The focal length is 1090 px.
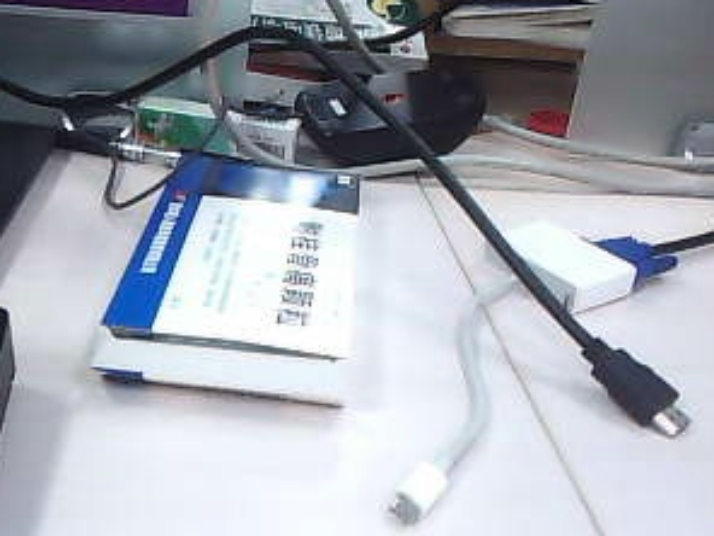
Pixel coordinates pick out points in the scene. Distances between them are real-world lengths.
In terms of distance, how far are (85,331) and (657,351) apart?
0.24m

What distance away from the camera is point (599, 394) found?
0.44 metres

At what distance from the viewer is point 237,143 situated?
1.916 feet

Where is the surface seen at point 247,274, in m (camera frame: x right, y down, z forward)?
(-0.046, 0.002, 0.462)

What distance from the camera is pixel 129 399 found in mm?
398

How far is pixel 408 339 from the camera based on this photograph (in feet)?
1.52

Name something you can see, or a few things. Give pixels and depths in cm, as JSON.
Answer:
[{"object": "blue-and-white box", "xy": [240, 278], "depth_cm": 45.7}]

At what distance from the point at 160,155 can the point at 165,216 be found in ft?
0.32

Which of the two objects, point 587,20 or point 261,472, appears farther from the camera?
point 587,20

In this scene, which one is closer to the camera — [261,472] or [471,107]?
[261,472]

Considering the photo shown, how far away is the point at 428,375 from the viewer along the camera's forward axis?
1.445ft

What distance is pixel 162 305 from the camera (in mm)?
431

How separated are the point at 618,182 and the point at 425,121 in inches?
4.51

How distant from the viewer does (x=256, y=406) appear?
0.41 m

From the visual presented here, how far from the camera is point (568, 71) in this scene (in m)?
0.68

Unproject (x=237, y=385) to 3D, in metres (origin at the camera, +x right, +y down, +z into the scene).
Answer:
(-0.044, 0.044, 0.403)

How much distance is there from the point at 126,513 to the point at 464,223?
28.4cm
